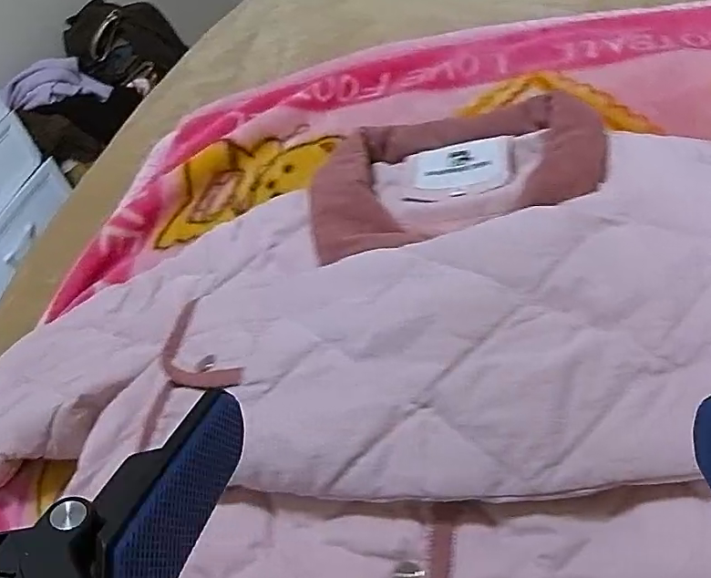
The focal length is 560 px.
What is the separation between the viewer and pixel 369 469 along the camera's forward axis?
25.9cm

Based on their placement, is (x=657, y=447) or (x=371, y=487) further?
(x=371, y=487)

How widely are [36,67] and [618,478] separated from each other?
1996 millimetres

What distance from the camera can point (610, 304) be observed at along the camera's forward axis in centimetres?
25.5

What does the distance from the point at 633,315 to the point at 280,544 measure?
0.716 feet

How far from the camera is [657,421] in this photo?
21.1 cm

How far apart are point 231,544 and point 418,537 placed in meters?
0.111

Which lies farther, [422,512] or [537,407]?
[422,512]

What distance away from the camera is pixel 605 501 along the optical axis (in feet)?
0.719

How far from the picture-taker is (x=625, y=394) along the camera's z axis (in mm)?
225

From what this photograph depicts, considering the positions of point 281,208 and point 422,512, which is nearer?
point 422,512

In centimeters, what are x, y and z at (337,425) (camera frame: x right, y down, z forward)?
(-1.0, 6.8, 27.6)

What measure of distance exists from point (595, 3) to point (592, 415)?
0.646 m

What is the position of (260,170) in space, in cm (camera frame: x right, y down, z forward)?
(-10.9, -12.8, 60.9)

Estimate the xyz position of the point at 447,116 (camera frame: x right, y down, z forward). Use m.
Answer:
(0.089, -0.172, 0.535)

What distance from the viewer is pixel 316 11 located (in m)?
1.073

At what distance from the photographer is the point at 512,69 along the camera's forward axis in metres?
0.551

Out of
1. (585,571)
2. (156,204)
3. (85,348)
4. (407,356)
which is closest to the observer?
(585,571)

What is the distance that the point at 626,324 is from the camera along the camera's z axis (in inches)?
9.63

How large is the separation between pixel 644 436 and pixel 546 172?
0.215m

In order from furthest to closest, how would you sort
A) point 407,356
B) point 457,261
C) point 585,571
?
point 457,261 > point 407,356 > point 585,571

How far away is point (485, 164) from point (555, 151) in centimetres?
6.5

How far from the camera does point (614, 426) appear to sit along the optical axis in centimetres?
21.9
